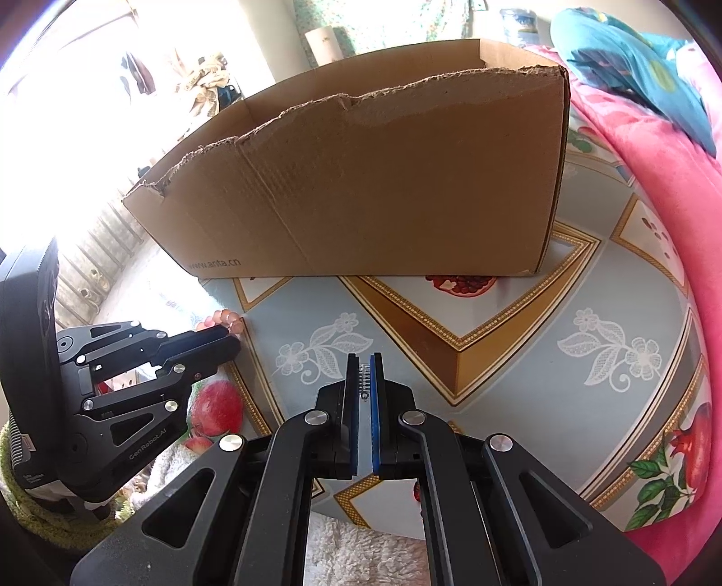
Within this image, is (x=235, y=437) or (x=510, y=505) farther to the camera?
(x=235, y=437)

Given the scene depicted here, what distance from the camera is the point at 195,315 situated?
20.9 centimetres

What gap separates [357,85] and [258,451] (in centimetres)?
32.6

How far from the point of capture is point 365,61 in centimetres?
21.5

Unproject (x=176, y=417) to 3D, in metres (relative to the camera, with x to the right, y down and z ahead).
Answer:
(-0.092, 0.058, 0.100)

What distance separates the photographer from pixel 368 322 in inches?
6.16

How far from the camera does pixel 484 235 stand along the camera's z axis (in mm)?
124

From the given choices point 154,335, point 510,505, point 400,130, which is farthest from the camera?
point 154,335

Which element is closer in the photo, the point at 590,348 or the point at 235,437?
the point at 235,437

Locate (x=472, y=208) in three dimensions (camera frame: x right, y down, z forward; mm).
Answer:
(46, -39, 112)

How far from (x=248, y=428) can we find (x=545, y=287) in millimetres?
186

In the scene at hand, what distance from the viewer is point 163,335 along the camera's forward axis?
5.63 inches

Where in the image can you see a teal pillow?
(641, 68)

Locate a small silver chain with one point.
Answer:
(364, 381)

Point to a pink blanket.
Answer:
(654, 189)

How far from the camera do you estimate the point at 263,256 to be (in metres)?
0.180

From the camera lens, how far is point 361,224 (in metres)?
0.137

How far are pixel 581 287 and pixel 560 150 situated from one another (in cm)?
7.9

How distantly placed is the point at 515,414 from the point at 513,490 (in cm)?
6.5

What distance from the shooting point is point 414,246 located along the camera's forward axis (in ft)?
0.465
